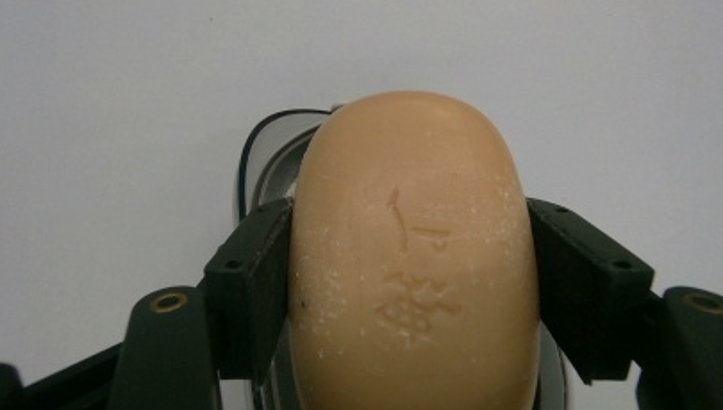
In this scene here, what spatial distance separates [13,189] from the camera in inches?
6.90

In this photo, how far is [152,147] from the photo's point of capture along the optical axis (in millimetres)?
187

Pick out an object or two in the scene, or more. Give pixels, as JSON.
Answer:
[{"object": "shallow dish", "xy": [272, 157]}]

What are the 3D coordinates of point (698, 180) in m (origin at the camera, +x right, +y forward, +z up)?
(0.169, 0.190, 0.012)

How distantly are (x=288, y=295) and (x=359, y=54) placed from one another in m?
0.171

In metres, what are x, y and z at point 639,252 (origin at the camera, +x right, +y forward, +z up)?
(0.126, 0.173, -0.021)

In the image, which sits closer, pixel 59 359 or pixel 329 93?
pixel 59 359

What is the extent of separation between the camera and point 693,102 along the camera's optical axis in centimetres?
21.2

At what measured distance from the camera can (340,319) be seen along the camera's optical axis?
71 mm

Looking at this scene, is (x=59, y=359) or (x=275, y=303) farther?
(x=59, y=359)

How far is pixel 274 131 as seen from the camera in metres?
0.190

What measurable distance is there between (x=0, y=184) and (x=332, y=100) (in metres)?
0.157

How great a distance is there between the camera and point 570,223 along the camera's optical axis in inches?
3.22

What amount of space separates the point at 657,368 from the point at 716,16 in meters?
0.293

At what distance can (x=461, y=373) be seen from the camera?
0.224 ft

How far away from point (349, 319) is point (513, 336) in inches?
1.21

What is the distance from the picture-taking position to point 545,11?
238 millimetres
